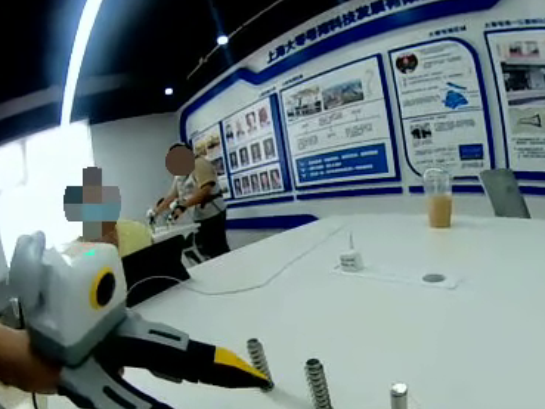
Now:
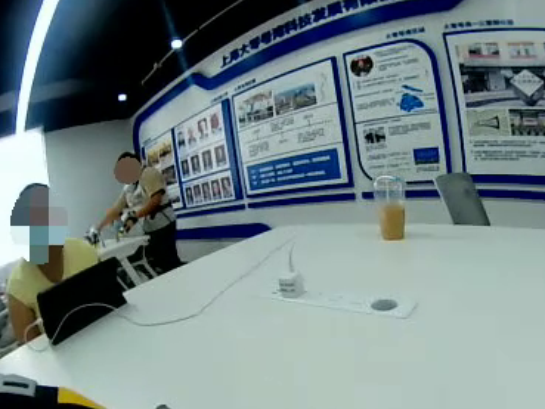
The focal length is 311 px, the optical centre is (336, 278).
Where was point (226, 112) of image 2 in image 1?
[274, 107]
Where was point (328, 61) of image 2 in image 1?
[374, 58]
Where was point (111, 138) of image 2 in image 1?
[156, 131]
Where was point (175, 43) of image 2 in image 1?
[220, 39]
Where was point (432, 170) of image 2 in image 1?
[476, 166]
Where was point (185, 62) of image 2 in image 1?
[231, 58]
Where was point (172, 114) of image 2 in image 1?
[219, 108]
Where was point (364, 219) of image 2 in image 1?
[411, 210]
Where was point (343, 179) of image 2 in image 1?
[390, 173]
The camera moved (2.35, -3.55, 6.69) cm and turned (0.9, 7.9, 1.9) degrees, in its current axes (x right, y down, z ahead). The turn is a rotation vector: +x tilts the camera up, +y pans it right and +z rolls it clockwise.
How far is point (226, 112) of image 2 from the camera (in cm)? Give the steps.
Same point in image 1: (274, 107)
Lens distortion: too large to triangulate
Depth: about 265.4 cm
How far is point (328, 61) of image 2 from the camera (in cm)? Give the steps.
Same point in image 1: (374, 58)
Lens distortion: too large to triangulate
Depth: about 197.3 cm
